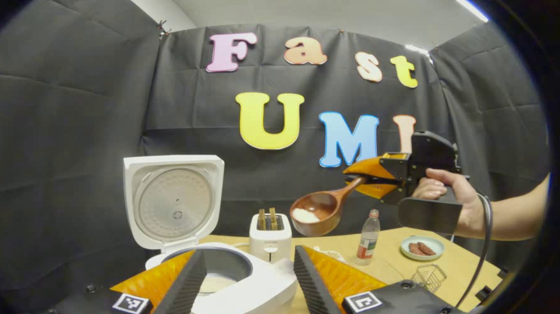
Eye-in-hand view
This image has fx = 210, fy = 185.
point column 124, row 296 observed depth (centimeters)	4.9
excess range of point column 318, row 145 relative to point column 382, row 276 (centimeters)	53.1
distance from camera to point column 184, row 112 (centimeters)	97.0
